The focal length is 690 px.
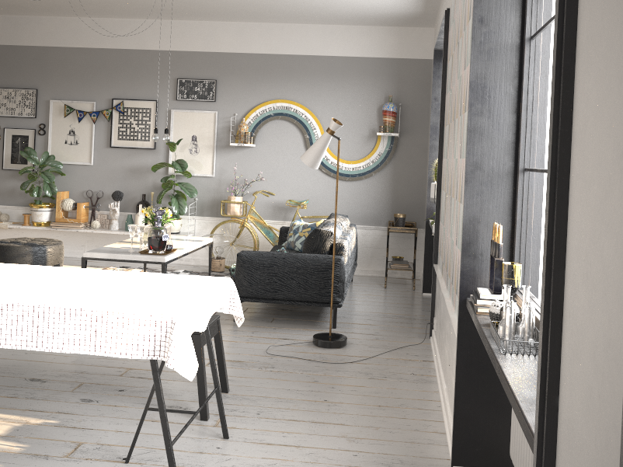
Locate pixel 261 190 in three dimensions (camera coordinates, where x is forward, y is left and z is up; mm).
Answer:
(8360, 607, 521)

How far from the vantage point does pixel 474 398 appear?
127 inches

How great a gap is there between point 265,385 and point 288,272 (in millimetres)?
1481

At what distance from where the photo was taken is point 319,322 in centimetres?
593

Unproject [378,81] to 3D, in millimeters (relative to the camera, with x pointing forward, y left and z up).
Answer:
(8086, -805, 1822)

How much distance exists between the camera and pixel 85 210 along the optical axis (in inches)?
337

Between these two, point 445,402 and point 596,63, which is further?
point 445,402

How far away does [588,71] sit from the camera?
1.22 m

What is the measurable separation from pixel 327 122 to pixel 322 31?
1102 millimetres

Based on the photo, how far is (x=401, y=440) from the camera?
3.57m

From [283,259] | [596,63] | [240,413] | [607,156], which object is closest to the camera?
[607,156]

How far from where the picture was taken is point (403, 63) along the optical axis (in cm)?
803

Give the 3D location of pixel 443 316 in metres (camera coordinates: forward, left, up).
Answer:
(4.51, -0.86, -0.54)

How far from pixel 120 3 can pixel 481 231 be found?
19.1 feet

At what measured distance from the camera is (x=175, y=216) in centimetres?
827

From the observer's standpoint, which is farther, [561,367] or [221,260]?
[221,260]

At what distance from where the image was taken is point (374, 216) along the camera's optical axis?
325 inches

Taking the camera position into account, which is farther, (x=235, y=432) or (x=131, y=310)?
(x=235, y=432)

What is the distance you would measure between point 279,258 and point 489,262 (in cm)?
278

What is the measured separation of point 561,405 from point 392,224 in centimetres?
660

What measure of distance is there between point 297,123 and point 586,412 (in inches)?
285

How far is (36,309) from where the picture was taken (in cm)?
276

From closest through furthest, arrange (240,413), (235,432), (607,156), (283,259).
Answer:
(607,156) < (235,432) < (240,413) < (283,259)
